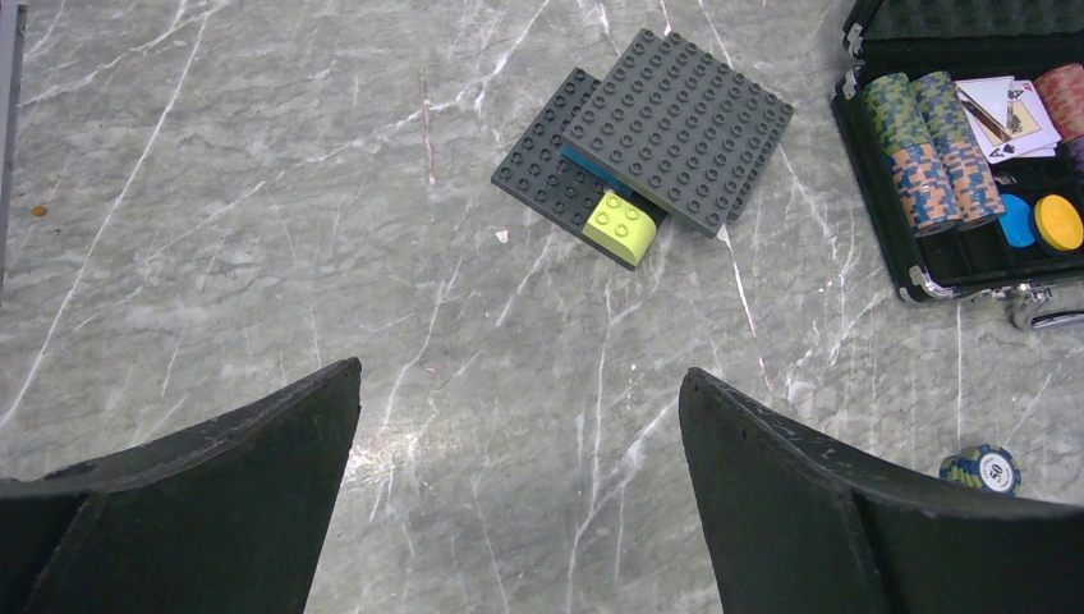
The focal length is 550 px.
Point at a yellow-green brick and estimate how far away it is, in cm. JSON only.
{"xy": [619, 229], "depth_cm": 39.6}
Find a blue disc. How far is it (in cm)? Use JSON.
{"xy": [1014, 220], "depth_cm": 47.4}
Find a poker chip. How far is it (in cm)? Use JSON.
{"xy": [981, 467], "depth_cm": 39.5}
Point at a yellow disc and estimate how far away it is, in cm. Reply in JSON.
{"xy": [1051, 218], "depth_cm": 47.0}
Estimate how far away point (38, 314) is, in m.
0.350
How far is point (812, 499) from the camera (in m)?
0.077
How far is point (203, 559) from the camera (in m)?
0.081
